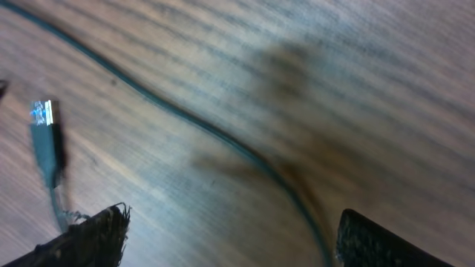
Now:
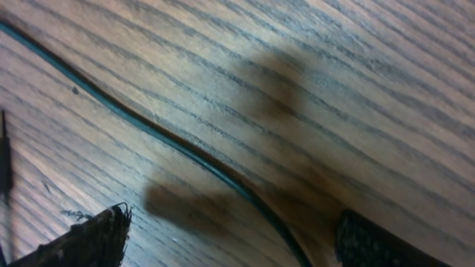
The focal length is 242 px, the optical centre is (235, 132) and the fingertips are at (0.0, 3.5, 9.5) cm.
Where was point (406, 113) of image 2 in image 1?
[395, 92]
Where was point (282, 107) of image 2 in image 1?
[288, 90]
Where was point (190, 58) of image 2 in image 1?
[209, 51]
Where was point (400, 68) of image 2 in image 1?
[389, 53]
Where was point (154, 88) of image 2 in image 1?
[179, 77]
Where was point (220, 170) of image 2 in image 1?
[238, 144]
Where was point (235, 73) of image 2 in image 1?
[248, 62]
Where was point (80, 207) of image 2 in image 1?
[123, 178]
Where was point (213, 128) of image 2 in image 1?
[231, 109]
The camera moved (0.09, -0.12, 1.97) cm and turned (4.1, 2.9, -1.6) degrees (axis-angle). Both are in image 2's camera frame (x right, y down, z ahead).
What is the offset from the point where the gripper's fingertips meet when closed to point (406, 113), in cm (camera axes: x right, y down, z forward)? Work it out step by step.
Match in image 1: (395, 92)
Lens distortion: small
Without the rotation = (395, 92) rotated by (-4.1, -2.9, 1.6) degrees = (377, 115)
Parallax in x = 377 - 406 = -29 px
Pixels from centre = 377 - 235 = 142 px
Depth = (focal length * move right - pixels from centre * move ahead) / parallax = (242 * 0.09 - 142 * 1.97) / (-29) = (21.78 - 279.74) / (-29) = -257.96 / (-29) = 8.9 cm
Right of the camera = (x - centre x) * depth / focal length = (406 - 235) * 8.9 / 242 = 6.3 cm
Down from the camera = (y - centre y) * depth / focal length = (113 - 132) * 8.9 / 242 = -0.7 cm
Offset = (right, down, depth) - fingertips = (6.3, -0.7, 8.9) - (0.0, 3.5, 9.5) = (6.3, -4.2, -0.6) cm
Would the fingertips close on that exact spot? no
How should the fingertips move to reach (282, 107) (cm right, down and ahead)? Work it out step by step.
Match in image 1: (288, 90)
Lens distortion: small
Without the rotation = (288, 90) rotated by (-4.1, -2.9, 1.6) degrees = (276, 109)
Parallax in x = 276 - 282 = -6 px, too small to triangulate
Depth ~ 9.5 cm
Right of the camera = (x - centre x) * depth / focal length = (282 - 235) * 9.5 / 242 = 1.8 cm
Down from the camera = (y - centre y) * depth / focal length = (107 - 132) * 9.5 / 242 = -1.0 cm
Offset = (right, down, depth) - fingertips = (1.8, -1.0, 9.5) - (0.0, 3.5, 9.5) = (1.8, -4.5, 0.0) cm
Would the fingertips close on that exact spot? no
